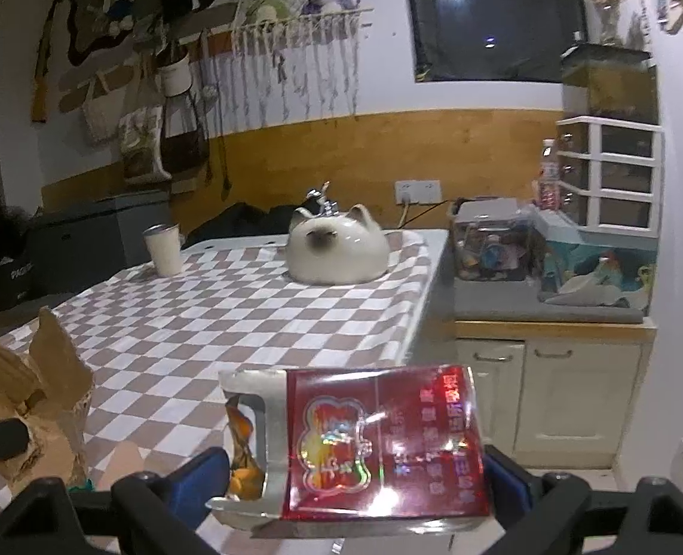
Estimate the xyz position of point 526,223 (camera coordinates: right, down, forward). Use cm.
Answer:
(54.4, -17.4, 123.6)

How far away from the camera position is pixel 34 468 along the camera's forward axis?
6.59 inches

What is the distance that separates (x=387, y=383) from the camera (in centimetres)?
13.0

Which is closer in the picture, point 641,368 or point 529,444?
point 641,368

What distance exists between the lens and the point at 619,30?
896 millimetres

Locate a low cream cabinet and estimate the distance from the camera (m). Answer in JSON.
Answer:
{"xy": [548, 395], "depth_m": 1.127}

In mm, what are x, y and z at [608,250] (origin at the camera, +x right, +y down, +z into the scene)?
(684, -93, 1005)

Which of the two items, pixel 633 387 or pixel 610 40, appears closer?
pixel 610 40

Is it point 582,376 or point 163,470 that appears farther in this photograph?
point 582,376

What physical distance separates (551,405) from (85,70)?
2.562 meters

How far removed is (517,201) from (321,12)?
103.2 cm

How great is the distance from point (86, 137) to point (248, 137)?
3.261ft

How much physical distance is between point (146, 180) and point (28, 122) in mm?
1092

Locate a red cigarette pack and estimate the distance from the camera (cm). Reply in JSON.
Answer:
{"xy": [375, 442], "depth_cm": 11.8}

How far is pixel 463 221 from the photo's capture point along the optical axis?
129.5cm

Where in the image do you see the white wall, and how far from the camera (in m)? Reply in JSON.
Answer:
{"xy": [381, 90], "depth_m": 1.594}

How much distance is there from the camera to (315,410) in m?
0.124

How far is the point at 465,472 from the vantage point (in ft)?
0.360

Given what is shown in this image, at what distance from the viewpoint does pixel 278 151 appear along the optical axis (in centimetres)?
175.7

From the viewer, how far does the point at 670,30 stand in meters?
0.710
